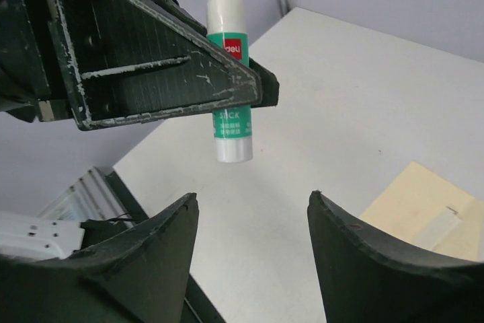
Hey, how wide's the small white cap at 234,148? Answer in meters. 0.012 m.
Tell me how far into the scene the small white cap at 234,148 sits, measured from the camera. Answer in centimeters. 14.0 cm.
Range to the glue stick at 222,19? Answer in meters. 0.128 m.
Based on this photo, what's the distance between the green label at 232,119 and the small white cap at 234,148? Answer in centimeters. 1.4 cm.
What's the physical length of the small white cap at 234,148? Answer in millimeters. 18 mm.
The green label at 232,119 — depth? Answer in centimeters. 13.7 cm.
